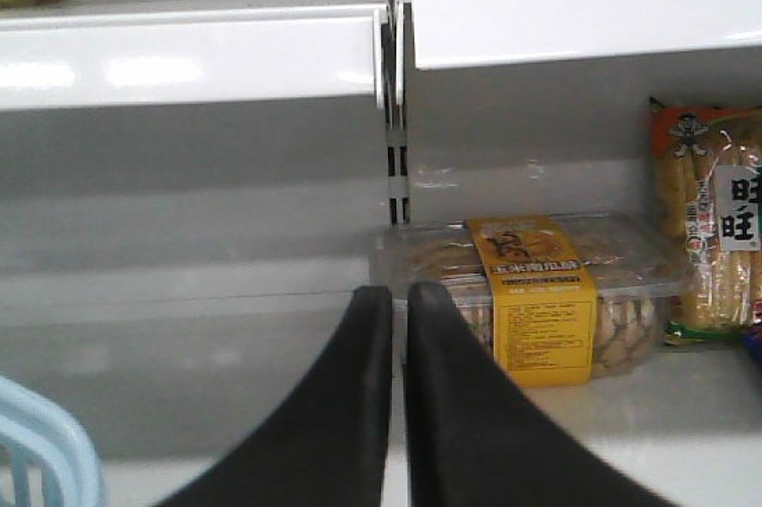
What horizontal-and-vertical displacement aligns the gripper with the basket at x=24, y=457? I need it in meters.
Answer:
0.151 to the left; 0.143 down
Is the yellow label at x=542, y=289 positioned less than 0.53 m from the arm's fingertips?
Answer:
Yes
how far ahead along the gripper direction is the basket at x=24, y=457
I need it in meters.
Answer:
0.120
